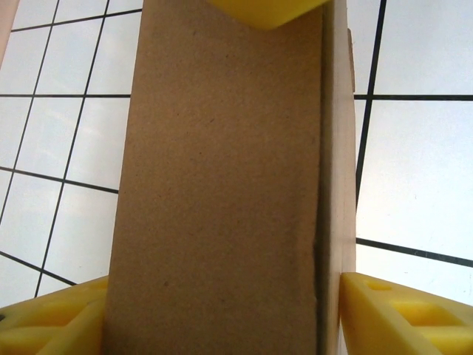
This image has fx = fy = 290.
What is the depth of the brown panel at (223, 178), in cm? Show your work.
Physical span ≈ 4.6 cm
Opposite edges: (121, 176), (318, 181)
Apparent span = √((318 - 121)² + (181 - 176)²) = 197 px
Depth = focal length · physical span / apparent span = 290 · 4.6 / 197 = 6.8 cm
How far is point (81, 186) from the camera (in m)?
0.311
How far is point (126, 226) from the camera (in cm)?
6.9
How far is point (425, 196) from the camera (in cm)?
18.0
